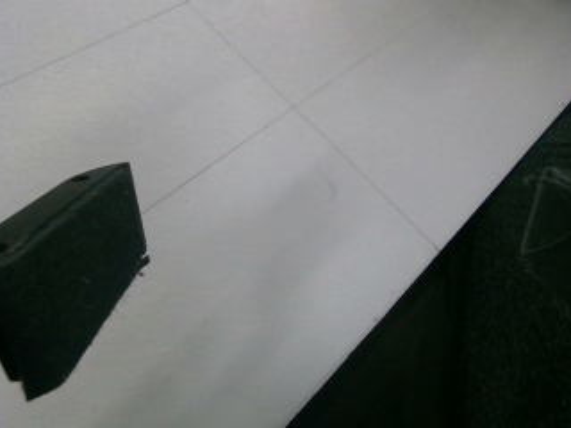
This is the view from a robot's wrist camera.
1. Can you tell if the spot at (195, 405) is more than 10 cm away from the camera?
yes
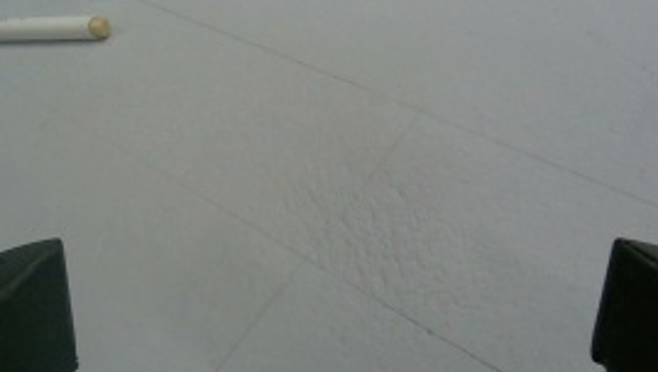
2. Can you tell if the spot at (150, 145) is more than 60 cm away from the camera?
no
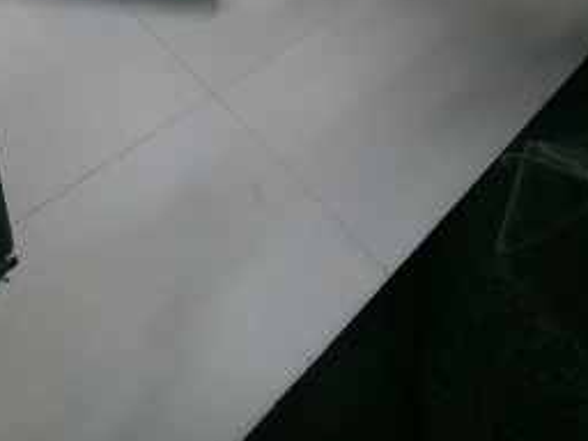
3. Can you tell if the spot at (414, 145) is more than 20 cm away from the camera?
yes
